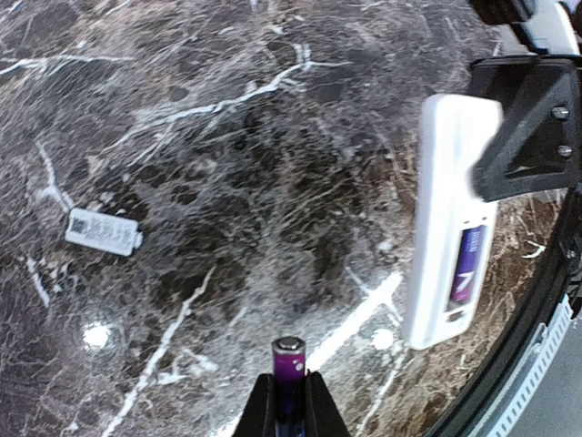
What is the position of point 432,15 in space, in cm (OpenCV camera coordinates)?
(19.6, -26.7, 31.8)

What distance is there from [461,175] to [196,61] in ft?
0.723

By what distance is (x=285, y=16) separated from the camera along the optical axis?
0.262 m

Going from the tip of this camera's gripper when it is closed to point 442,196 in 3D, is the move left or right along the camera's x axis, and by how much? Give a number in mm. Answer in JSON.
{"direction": "right", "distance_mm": 66}

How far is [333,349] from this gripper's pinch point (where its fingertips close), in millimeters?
138

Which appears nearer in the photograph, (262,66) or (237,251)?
(237,251)

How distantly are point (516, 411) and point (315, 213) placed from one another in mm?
341

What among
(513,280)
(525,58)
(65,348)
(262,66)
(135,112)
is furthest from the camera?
(513,280)

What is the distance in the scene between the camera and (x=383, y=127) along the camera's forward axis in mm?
262

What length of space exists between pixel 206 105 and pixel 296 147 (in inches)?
3.09

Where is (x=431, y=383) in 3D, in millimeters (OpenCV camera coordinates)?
(133, 147, 232)

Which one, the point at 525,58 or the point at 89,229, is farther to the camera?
the point at 89,229

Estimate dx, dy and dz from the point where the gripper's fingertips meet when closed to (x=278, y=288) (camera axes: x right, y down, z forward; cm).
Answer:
(-0.6, -0.6, 12.6)

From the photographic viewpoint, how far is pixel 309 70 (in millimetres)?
255

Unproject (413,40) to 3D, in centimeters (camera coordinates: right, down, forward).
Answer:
(14.9, -20.5, 29.6)

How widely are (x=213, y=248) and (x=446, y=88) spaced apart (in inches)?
11.54

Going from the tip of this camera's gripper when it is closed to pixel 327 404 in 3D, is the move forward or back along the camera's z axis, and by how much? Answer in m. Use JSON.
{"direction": "back", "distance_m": 0.021}

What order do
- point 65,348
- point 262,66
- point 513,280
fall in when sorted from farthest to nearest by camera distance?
point 513,280 > point 262,66 > point 65,348

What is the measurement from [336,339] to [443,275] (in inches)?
4.46

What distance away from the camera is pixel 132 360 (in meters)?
0.187

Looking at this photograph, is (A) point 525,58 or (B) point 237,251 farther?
(B) point 237,251

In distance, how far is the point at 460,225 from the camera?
126 millimetres

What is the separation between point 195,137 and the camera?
22.3 cm

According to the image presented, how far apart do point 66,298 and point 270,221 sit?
0.162 metres

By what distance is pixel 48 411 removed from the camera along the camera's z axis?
16.1 cm

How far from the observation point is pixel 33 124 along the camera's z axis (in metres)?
0.194

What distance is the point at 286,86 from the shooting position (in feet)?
0.810
